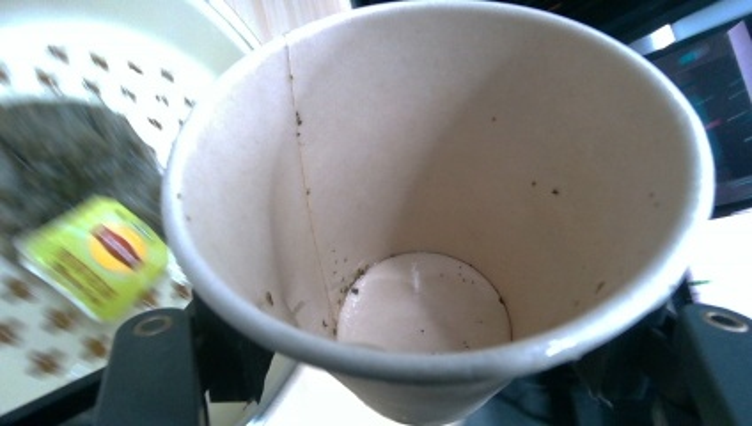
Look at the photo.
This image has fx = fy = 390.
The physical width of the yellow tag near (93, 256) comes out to 0.034m.
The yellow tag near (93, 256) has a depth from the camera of 0.105m.
